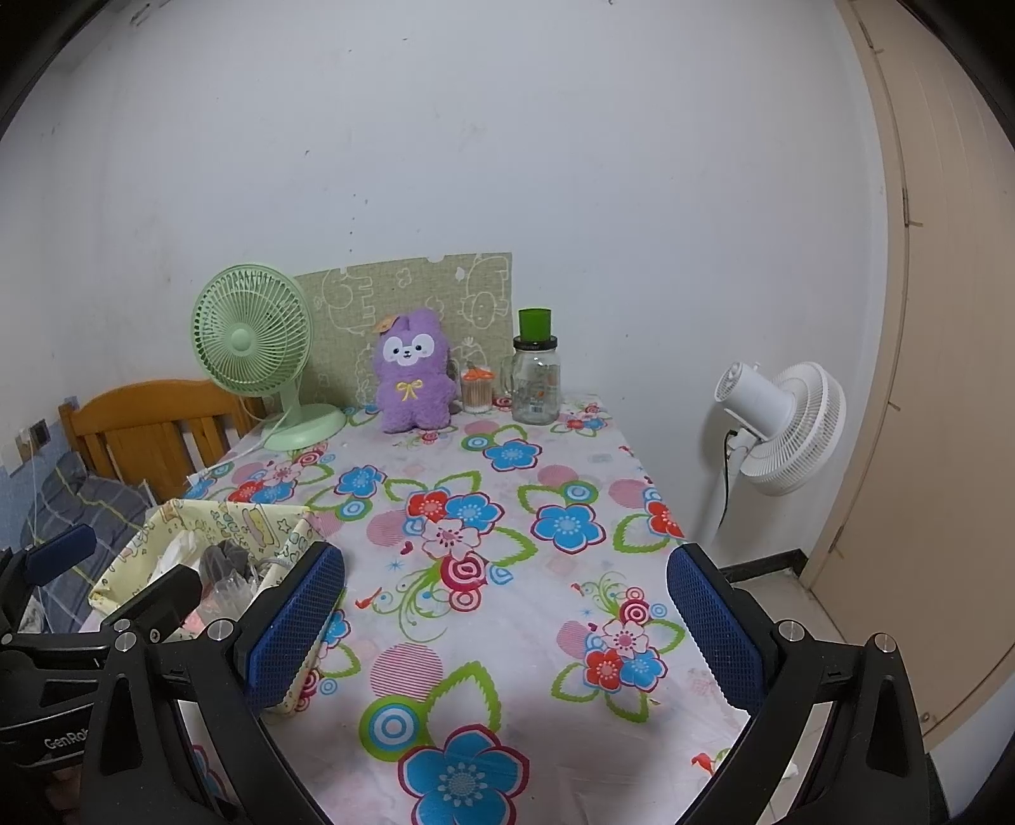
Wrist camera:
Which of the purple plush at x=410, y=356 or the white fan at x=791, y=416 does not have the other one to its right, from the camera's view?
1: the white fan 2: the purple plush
1
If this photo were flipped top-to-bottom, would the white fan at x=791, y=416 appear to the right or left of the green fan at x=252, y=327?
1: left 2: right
2
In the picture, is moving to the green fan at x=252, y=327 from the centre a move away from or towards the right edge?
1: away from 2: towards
1
